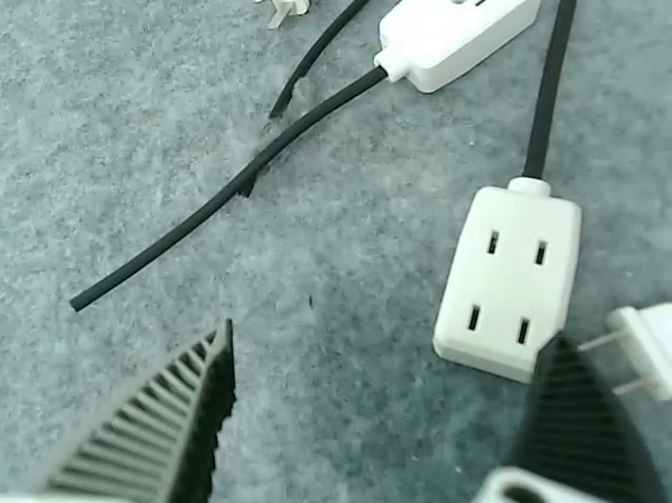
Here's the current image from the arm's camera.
the white outlet end-to-end length = 5.7 cm
